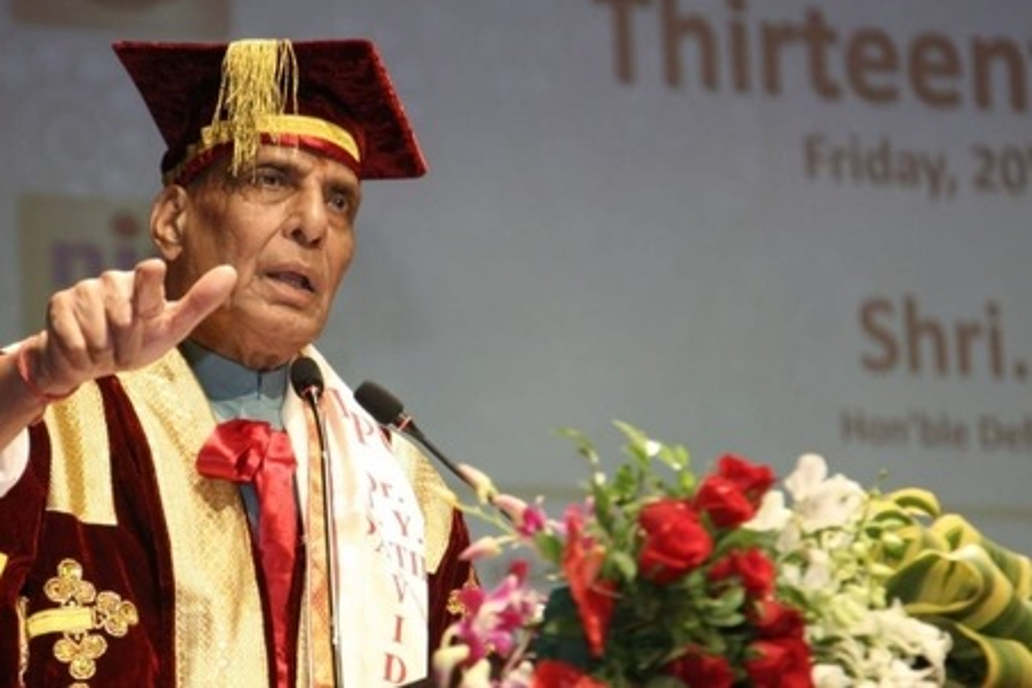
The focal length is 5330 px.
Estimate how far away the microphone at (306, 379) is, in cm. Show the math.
Opposite edges: (301, 355), (313, 404)
Real size parallel to the image plane ≈ 6.4 cm
Size in the image = √((313 − 301)² + (404 − 355)²) = 50 px
Distance from the camera = focal length × real size ÷ size in the image = 5330 × 6.4 ÷ 50 = 682.2 cm
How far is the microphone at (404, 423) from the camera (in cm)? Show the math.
Opposite edges: (359, 384), (475, 489)
Real size parallel to the image plane ≈ 19.4 cm
Size in the image = √((475 − 359)² + (489 − 384)²) = 156 px
Distance from the camera = focal length × real size ÷ size in the image = 5330 × 19.4 ÷ 156 = 662.8 cm
